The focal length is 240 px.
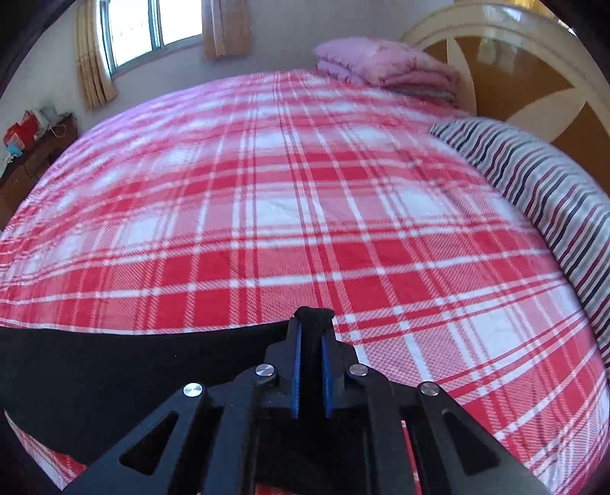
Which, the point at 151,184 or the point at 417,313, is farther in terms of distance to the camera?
the point at 151,184

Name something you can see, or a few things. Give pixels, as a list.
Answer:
- black pants (114, 366)

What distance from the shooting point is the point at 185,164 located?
1.022 feet

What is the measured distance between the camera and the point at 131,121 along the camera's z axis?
22.39 inches

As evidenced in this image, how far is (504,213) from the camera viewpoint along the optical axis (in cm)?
24.5

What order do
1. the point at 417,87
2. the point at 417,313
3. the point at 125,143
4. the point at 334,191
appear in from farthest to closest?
the point at 417,87
the point at 125,143
the point at 334,191
the point at 417,313

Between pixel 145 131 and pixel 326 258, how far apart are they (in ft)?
2.080

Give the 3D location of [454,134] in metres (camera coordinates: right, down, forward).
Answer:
(0.292, -0.254, 0.346)

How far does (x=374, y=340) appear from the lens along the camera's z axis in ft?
0.529

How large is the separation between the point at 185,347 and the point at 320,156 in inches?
11.21

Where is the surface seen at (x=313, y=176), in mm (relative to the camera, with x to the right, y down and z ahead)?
(8, -106, 278)

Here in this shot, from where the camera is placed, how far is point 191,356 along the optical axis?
149 mm

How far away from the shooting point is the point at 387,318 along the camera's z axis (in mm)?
172

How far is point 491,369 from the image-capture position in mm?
127

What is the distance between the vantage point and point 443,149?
1.117 feet

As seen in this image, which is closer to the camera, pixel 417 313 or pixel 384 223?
pixel 417 313

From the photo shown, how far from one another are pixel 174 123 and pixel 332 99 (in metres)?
0.407

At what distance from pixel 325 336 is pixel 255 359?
0.228ft
